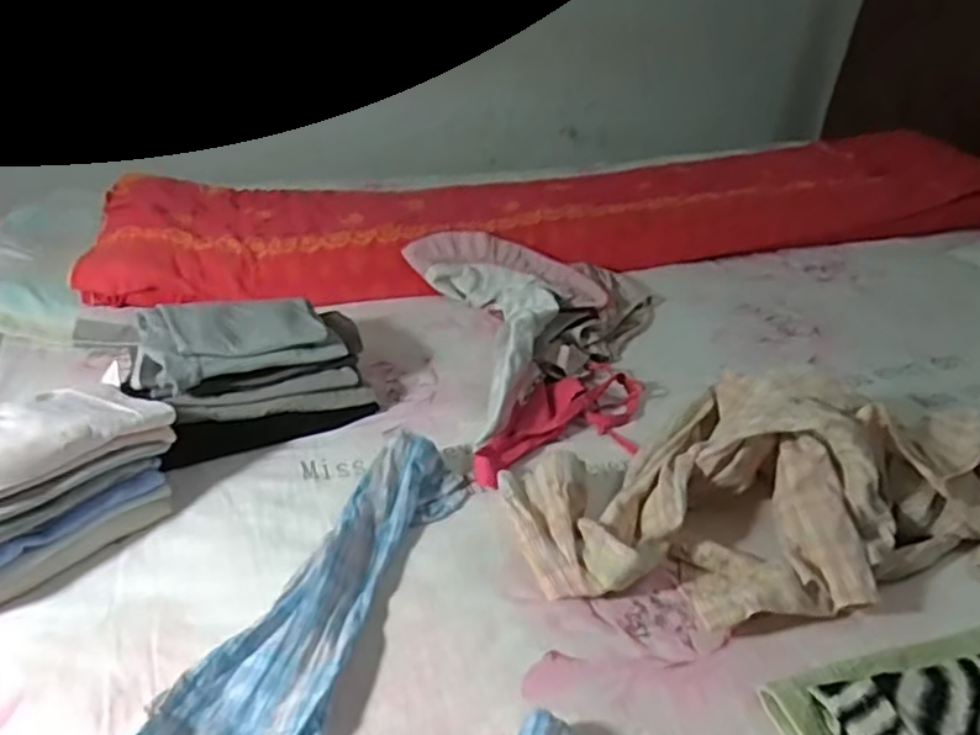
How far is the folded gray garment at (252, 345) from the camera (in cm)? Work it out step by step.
Edge pixels: (133, 357), (345, 340)
Physical size ≈ 23.9 cm
Apparent size = √((345 − 133)² + (357 − 340)²) = 213 px
Focal length ≈ 750 px
Depth = focal length × physical size ÷ apparent size = 750 × 23.9 ÷ 213 = 84.2 cm
